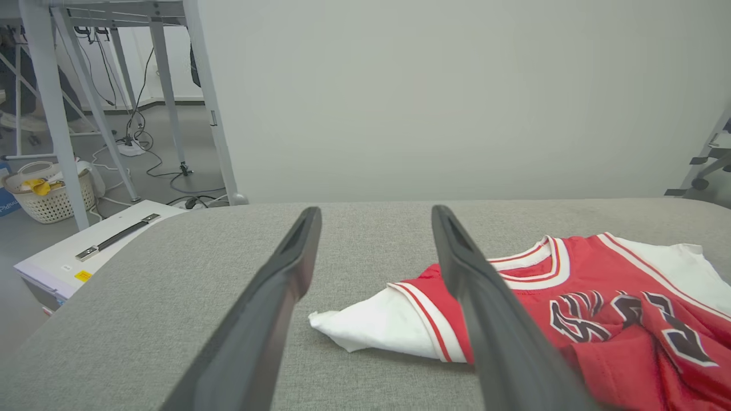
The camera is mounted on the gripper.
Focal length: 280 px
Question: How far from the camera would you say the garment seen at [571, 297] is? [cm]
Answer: 22.3 centimeters

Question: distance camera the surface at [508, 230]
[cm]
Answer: 37.4 centimeters

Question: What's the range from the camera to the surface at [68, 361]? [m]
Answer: 0.212 meters

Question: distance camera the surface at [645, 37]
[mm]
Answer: 507 millimeters

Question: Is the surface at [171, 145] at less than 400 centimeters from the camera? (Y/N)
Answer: Y

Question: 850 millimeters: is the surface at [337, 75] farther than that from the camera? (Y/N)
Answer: N

